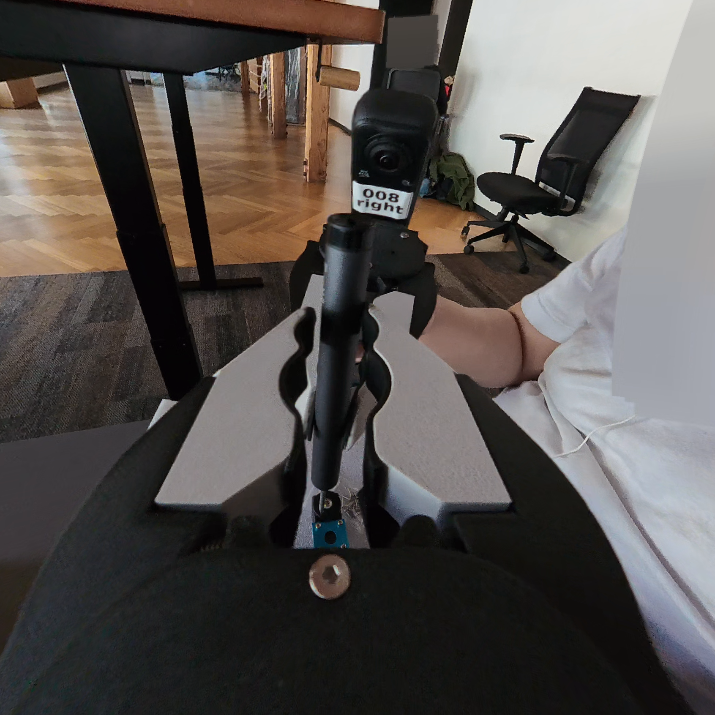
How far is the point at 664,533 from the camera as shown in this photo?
10.60 inches

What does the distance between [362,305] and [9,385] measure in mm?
1635

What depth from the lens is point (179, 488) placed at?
2.61 inches

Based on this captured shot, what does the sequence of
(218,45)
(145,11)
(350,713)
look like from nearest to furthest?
(350,713)
(145,11)
(218,45)

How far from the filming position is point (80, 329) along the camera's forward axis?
55.57 inches

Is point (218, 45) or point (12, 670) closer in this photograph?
point (12, 670)

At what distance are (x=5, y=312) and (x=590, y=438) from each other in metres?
2.126

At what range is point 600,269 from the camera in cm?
33.3

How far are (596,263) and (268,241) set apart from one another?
2212 mm

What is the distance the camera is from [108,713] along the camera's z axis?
0.040 meters

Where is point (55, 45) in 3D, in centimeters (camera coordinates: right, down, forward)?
(-35.6, -36.7, 35.9)

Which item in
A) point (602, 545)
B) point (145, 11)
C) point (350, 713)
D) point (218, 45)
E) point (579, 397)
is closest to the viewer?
point (350, 713)

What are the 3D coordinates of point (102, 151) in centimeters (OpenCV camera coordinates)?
(-37.7, -30.5, 46.3)

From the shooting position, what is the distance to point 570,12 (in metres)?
2.166

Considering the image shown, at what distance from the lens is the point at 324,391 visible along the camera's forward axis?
0.152 meters

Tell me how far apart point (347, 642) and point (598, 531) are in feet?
0.154

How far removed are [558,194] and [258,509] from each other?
290.7 cm

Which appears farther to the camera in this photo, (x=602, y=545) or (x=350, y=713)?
(x=602, y=545)

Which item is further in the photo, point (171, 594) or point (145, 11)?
point (145, 11)

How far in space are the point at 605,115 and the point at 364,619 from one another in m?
2.839

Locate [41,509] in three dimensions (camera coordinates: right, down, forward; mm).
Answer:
(-254, 121, 267)

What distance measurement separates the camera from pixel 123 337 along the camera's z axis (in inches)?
55.63

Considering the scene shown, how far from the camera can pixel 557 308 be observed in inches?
14.68
